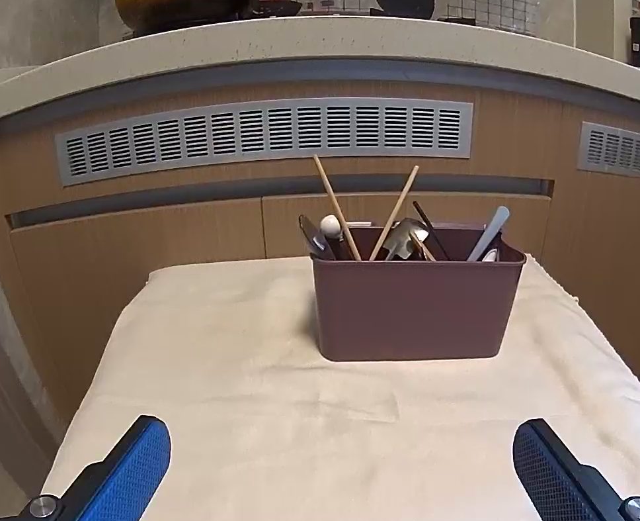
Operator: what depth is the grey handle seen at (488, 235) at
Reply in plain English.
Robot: About 14.7 inches from the camera.
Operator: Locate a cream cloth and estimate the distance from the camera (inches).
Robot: (273, 447), 10.9 inches
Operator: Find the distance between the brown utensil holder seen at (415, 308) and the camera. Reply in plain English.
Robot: Estimated at 13.3 inches.
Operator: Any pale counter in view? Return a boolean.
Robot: true
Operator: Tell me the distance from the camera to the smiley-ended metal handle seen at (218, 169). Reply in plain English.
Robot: I can't answer that: there isn't a smiley-ended metal handle in the photo.
